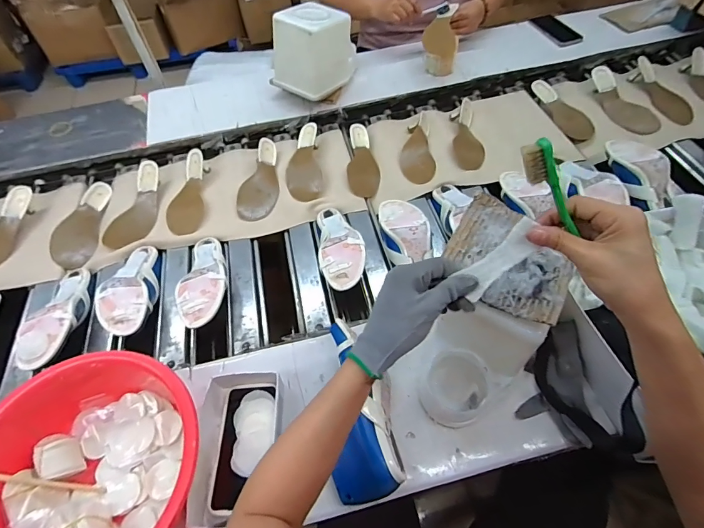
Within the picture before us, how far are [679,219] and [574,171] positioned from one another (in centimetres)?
24.4

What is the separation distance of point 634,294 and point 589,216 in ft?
0.236

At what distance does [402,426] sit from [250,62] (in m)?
1.376

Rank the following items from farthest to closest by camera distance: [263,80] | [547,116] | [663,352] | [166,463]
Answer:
[263,80] → [547,116] → [166,463] → [663,352]

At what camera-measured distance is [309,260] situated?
2.551 feet

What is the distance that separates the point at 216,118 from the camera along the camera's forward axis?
1.029 metres

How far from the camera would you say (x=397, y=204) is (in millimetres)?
783

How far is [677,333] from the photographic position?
0.304 metres

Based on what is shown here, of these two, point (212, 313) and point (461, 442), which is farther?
point (212, 313)

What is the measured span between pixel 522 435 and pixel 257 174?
769 millimetres

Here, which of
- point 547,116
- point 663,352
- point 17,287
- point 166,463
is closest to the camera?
point 663,352

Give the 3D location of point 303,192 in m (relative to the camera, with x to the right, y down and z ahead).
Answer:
(-0.112, -0.164, 0.884)

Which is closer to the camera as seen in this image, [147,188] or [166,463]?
[166,463]

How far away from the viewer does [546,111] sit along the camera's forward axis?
3.396 ft

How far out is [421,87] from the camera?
1050mm

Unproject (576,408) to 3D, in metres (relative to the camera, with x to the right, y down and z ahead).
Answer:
(0.312, 0.201, 0.532)

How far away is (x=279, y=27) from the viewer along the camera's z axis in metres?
0.890

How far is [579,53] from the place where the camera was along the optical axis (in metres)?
1.133

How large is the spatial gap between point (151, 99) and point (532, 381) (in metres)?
1.180

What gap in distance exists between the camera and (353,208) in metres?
0.853

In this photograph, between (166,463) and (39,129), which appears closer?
(166,463)

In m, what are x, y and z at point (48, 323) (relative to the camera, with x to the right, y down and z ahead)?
(-0.520, 0.102, 0.655)

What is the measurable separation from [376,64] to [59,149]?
884 millimetres
